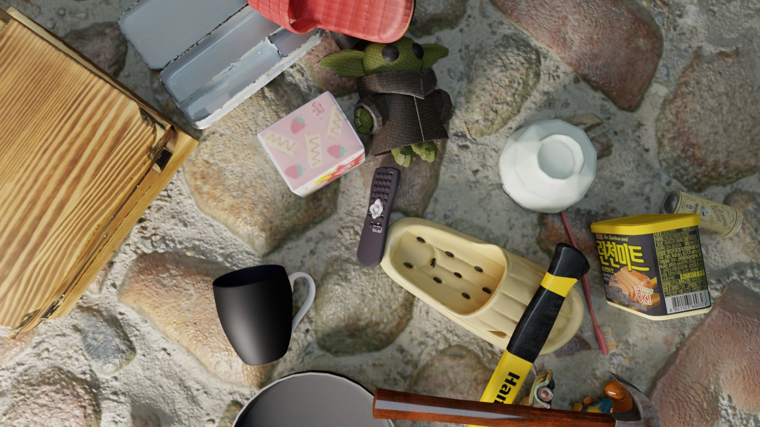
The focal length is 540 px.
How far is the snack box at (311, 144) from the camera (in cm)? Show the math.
Opposite edges: (275, 168), (350, 122)
Real size: about 10.1 cm
Size in the image = sqrt((350 - 275)^2 + (168 - 122)^2) = 88 px
Distance = focal length * real size / size in the image = 540 * 10.1 / 88 = 62.0 cm
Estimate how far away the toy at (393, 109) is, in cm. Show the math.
Opposite edges: (325, 55), (446, 55)
Real size: about 14.1 cm
Size in the image = 446 - 325 = 121 px
Distance = focal length * real size / size in the image = 540 * 14.1 / 121 = 62.9 cm
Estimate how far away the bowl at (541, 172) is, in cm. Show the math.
Opposite edges: (498, 166), (596, 166)
Real size: about 11.7 cm
Size in the image = 596 - 498 = 98 px
Distance = focal length * real size / size in the image = 540 * 11.7 / 98 = 64.5 cm
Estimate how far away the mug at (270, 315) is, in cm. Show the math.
Opposite edges: (213, 292), (315, 292)
Real size: about 12.1 cm
Size in the image = 315 - 213 = 102 px
Distance = focal length * real size / size in the image = 540 * 12.1 / 102 = 64.1 cm
